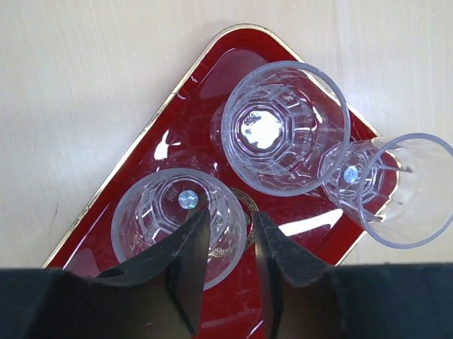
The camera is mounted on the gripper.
> Is the closest approach of the TCP's axis to the tray at pixel (188, 105) within 20 mm? Reply YES or NO.
NO.
> In the approach direction, what's the distance between the fingertips and the tray at pixel (188, 105)? Reply in plain English.
In the gripper's forward direction, the gap from the tips to the tray at pixel (188, 105) measures 81 mm.
